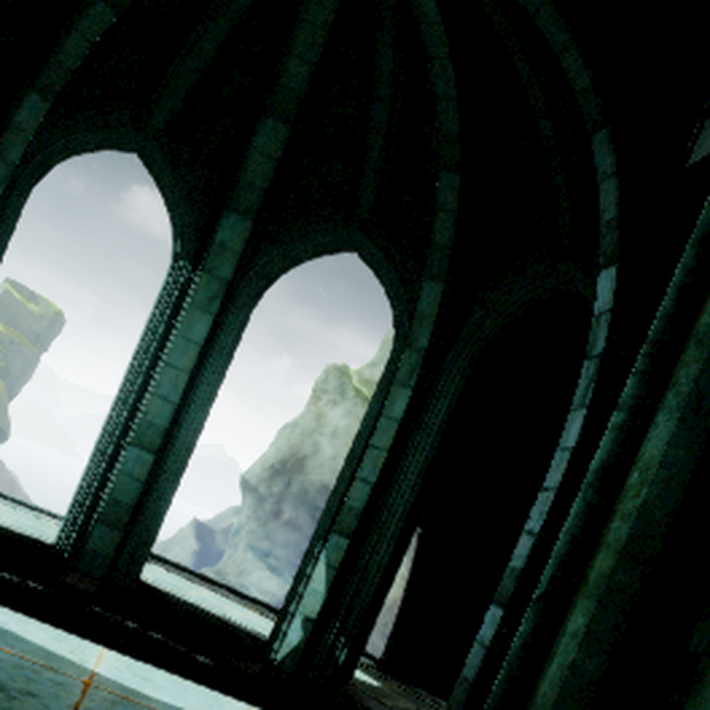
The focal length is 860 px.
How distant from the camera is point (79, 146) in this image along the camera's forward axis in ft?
39.1

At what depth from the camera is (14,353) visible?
257 ft

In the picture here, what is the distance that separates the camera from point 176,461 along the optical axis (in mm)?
12163

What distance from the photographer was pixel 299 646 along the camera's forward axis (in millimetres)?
10775

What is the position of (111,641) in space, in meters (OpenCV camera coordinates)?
(-3.36, 3.92, 11.01)

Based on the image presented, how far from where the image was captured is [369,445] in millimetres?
11444

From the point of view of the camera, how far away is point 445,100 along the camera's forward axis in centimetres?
1089

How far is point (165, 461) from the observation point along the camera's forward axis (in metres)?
12.1

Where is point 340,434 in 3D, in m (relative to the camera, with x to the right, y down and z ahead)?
(-1.24, 5.67, 58.17)

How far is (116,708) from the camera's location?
636 centimetres

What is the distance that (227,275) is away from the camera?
483 inches

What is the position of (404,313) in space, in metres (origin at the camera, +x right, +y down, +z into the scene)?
(0.60, -0.46, 12.10)
